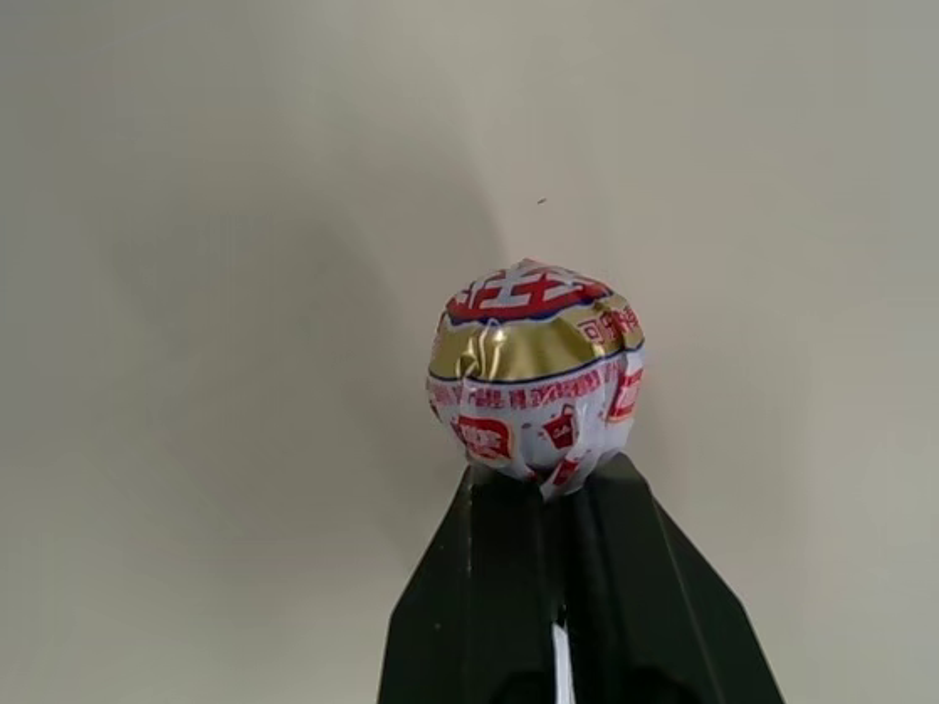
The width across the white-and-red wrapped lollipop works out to 0.026 m.
